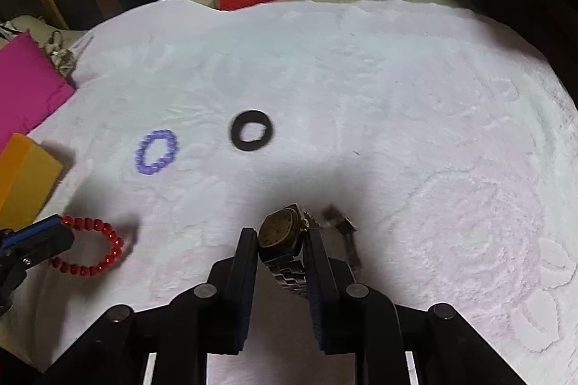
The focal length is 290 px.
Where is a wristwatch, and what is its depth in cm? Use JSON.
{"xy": [283, 231], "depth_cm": 12.0}
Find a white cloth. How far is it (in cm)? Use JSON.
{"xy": [421, 119], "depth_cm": 23.9}
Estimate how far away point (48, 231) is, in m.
0.139
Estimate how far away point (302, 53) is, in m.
0.361
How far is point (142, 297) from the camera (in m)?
0.193
